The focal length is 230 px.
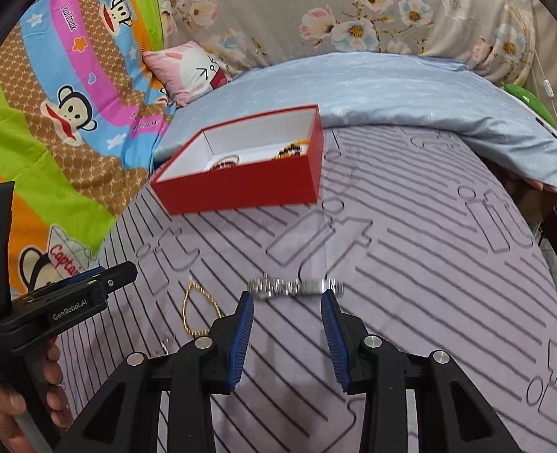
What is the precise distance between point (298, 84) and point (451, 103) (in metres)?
0.445

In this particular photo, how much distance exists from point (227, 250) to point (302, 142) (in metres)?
0.235

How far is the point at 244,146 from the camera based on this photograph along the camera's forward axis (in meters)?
0.426

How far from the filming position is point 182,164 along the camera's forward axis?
36.7 cm

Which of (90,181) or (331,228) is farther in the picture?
(90,181)

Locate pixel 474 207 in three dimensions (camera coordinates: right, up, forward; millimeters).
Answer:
(225, 27, 199)

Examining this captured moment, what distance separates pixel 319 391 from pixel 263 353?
0.055 metres

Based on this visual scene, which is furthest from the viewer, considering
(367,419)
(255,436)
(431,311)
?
(431,311)

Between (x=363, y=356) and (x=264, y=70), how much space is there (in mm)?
1150

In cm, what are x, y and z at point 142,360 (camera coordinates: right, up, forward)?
(-4.9, -4.6, 6.2)

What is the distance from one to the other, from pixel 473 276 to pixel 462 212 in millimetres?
84

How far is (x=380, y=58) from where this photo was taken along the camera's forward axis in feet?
2.508

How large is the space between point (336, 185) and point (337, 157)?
0.236 ft

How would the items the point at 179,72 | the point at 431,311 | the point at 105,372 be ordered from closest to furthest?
the point at 431,311 → the point at 105,372 → the point at 179,72

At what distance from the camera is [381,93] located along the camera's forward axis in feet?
1.448

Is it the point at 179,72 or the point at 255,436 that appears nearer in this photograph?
the point at 255,436

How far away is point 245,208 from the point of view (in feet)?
0.974

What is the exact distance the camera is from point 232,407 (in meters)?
0.138

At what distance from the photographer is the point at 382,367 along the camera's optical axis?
0.059 meters

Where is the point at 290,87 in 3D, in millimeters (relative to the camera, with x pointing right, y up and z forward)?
(31, 415, 607)

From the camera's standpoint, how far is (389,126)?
1.216ft

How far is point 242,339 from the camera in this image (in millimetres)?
90

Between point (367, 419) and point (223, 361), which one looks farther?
point (223, 361)
